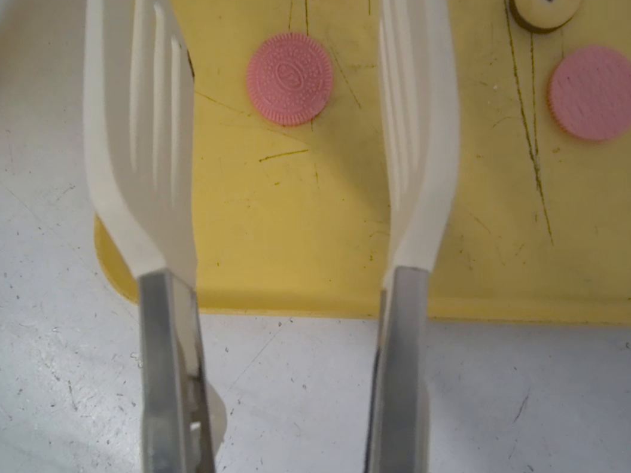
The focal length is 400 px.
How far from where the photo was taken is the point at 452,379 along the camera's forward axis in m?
0.199

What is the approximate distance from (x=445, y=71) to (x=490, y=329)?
0.505 feet

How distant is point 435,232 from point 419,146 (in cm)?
1.7

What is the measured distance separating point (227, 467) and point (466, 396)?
0.399 feet

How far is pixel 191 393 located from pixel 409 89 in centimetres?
7.4

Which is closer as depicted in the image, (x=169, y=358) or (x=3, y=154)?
(x=169, y=358)

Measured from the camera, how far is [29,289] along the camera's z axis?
0.627 ft

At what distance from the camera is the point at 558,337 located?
8.08 inches

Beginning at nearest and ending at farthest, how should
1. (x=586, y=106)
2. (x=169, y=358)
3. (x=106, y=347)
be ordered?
(x=169, y=358), (x=106, y=347), (x=586, y=106)

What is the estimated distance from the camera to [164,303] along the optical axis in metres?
0.077

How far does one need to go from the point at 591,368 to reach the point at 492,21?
168mm

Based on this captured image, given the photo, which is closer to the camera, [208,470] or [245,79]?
[208,470]

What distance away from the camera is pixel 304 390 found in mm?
194

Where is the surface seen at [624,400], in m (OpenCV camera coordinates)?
(0.150, 0.076, 0.204)

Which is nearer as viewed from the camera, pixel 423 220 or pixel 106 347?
pixel 423 220

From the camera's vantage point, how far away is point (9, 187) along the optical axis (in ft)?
0.640

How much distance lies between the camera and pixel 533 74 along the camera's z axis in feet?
0.708

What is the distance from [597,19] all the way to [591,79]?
0.031m

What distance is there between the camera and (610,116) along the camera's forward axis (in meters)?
0.212

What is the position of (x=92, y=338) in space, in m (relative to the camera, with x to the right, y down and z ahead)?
(-0.112, 0.048, 0.191)

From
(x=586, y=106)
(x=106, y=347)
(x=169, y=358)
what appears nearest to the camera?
(x=169, y=358)

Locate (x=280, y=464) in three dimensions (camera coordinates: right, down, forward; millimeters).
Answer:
(-18, 104, 189)

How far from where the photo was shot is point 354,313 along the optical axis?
19.6 centimetres
